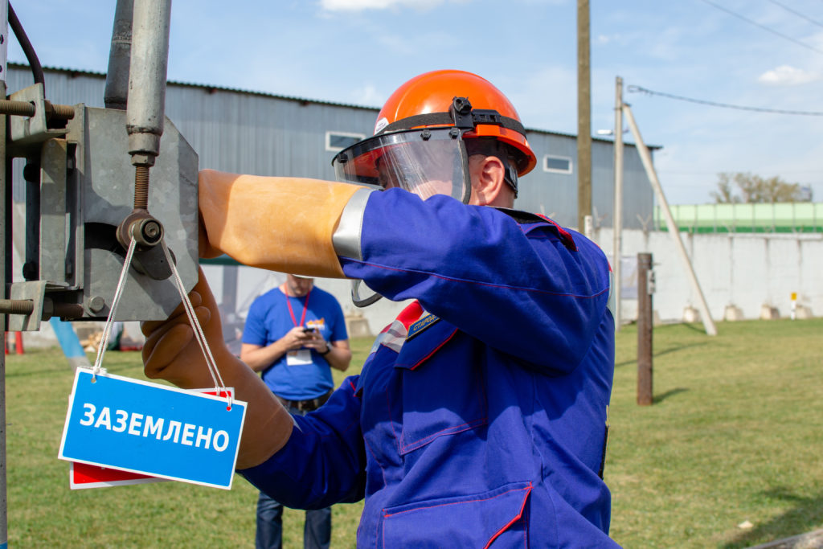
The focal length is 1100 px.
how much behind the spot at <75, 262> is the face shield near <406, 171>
roughly 0.47 metres
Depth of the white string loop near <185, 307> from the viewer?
roughly 1.53 metres
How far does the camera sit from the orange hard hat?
roughly 1.90 metres
